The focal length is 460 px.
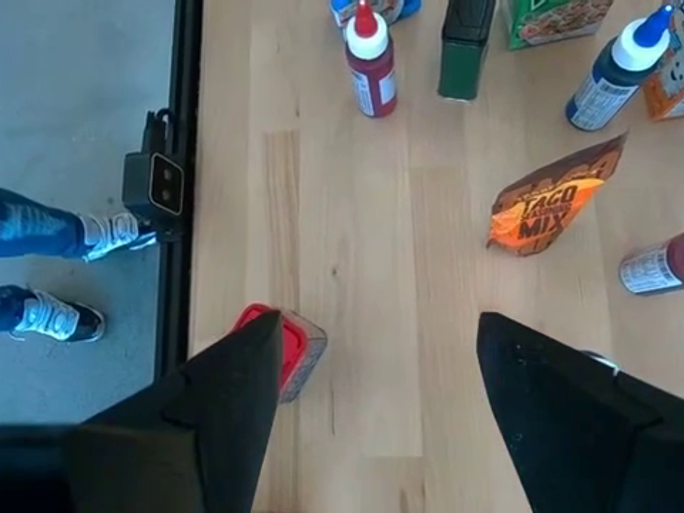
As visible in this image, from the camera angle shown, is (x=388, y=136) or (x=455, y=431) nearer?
(x=455, y=431)

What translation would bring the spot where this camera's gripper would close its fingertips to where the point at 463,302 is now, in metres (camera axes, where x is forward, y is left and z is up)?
(0.249, -0.084, -0.018)

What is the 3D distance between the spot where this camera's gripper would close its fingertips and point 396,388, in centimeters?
26.2

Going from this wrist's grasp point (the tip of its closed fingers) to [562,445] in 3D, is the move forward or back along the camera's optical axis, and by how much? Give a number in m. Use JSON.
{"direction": "back", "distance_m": 0.036}

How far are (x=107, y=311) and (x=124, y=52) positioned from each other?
0.822 m

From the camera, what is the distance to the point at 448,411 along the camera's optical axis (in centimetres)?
34.7

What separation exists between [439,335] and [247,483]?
29.3cm

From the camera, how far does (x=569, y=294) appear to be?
348mm

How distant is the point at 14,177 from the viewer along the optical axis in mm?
1447

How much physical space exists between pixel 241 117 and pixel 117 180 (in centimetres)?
113.9

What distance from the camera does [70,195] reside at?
4.605ft

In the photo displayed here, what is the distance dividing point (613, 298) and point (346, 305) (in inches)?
7.90

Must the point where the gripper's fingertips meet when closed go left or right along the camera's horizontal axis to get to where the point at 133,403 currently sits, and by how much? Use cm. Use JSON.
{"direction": "left", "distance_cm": 3.9}

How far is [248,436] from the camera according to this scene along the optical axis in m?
0.079

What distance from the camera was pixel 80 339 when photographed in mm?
1278

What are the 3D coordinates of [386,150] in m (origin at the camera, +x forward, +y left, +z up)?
(0.390, -0.038, 0.090)

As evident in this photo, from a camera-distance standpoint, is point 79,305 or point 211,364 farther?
point 79,305

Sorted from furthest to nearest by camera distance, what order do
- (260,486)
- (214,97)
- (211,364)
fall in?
(214,97) > (260,486) > (211,364)

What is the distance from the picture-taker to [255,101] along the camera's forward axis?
16.47 inches

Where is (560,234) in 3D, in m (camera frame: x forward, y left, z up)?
(0.334, -0.159, 0.016)

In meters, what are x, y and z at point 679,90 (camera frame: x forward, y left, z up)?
(0.321, -0.237, 0.117)

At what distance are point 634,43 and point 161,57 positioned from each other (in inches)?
57.50

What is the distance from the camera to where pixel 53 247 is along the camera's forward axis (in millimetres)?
1141

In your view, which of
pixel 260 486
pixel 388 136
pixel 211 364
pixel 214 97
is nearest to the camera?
pixel 211 364

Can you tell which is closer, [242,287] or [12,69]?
[242,287]

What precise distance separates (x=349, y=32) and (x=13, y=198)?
1.037m

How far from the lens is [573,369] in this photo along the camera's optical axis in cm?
7.4
